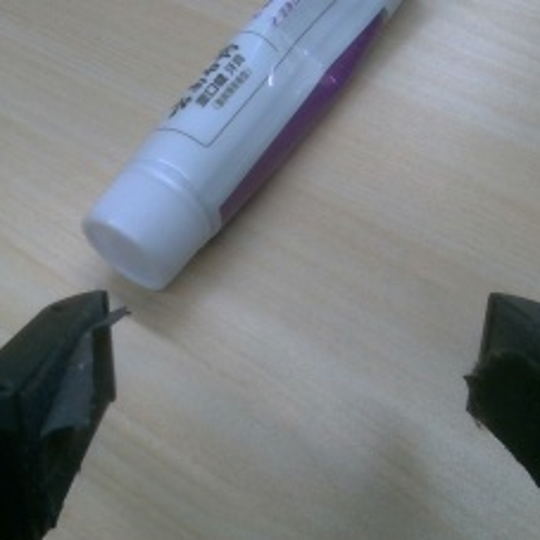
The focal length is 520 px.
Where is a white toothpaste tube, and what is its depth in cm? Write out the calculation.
Location: (248, 110)
Opposite edges: (195, 81), (284, 157)
Apparent size = √((284 - 195)² + (157 - 81)²) = 117 px
Real size ≈ 3.2 cm
Distance = focal length × real size / apparent size = 520 × 3.2 / 117 = 14.2 cm
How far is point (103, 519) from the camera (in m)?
0.118
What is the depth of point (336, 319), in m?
0.140
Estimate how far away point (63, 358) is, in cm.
7.2
